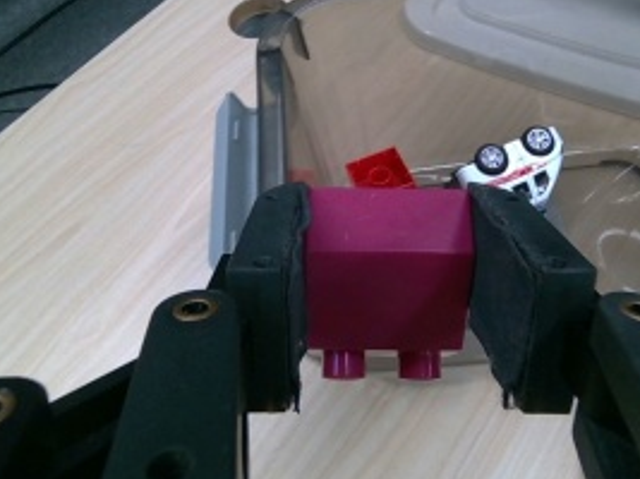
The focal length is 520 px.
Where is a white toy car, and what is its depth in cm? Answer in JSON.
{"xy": [516, 168], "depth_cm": 27.0}
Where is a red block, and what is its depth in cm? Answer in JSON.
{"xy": [389, 235], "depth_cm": 9.4}
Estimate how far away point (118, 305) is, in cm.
30.3
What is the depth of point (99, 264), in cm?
31.8
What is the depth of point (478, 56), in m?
0.359
